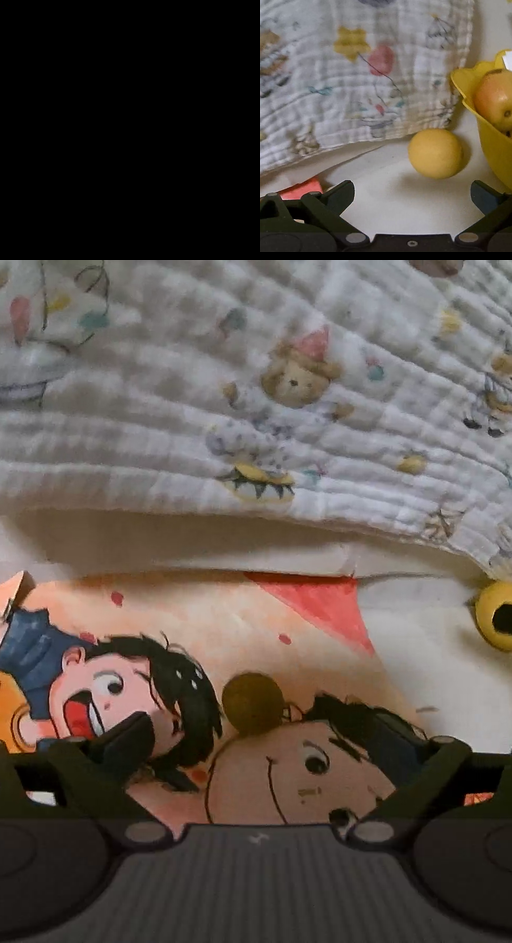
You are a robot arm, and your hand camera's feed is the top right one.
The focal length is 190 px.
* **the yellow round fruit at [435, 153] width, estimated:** 5.8 cm
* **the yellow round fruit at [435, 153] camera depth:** 19.3 cm
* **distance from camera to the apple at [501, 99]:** 14.9 cm
